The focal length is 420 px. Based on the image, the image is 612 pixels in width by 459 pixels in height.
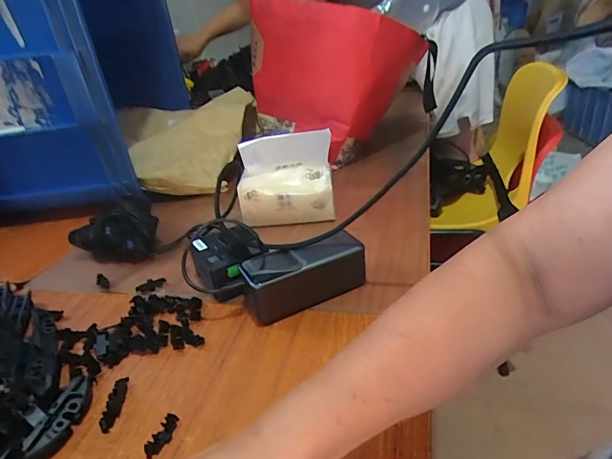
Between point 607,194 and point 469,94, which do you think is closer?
point 607,194

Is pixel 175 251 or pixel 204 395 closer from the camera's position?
pixel 204 395

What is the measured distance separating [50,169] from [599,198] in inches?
29.17

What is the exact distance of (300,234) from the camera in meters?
0.611

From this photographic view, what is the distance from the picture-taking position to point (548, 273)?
0.275 metres

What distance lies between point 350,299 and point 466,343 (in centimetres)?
17.9

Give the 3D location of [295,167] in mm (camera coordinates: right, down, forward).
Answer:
(-16, -88, 602)

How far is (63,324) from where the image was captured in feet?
1.543

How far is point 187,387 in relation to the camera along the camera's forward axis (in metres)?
0.370

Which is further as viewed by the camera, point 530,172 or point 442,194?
point 442,194

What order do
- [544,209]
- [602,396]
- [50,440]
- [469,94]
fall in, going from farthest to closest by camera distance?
[469,94]
[602,396]
[50,440]
[544,209]

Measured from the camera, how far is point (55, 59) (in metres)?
0.613

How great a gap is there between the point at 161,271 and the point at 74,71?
334 mm

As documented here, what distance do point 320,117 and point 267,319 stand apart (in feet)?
1.462

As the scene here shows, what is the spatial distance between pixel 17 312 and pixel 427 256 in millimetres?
479

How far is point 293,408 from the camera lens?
23.2 cm

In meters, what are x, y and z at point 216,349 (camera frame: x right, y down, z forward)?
(-0.087, 0.116, 0.407)

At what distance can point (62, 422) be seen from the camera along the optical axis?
33.9 centimetres

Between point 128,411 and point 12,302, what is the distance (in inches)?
9.71

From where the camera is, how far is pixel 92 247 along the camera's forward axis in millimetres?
574

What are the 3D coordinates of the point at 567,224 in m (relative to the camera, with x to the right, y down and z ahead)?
(0.157, -0.003, 0.253)

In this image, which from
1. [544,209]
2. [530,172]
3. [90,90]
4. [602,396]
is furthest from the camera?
[602,396]

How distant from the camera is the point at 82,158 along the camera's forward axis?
680 mm
